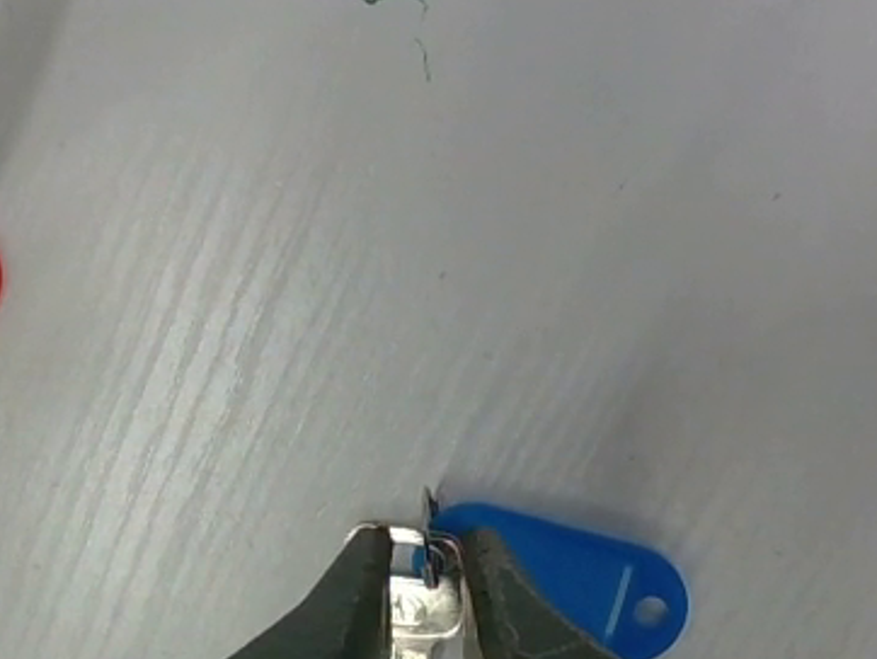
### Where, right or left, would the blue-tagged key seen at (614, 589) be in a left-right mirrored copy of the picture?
Left

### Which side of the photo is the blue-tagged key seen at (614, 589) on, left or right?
Right

